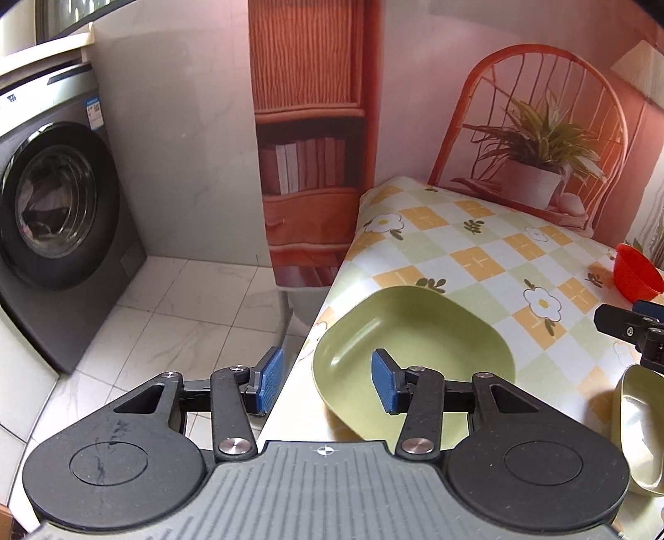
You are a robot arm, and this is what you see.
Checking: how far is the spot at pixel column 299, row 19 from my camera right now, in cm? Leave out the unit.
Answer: 35.6
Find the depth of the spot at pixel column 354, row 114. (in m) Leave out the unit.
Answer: 0.483
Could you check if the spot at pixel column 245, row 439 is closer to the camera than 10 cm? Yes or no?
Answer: yes
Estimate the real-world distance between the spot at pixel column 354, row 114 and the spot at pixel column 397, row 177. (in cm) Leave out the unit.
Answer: 14.7
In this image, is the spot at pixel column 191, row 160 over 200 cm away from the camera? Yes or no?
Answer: no
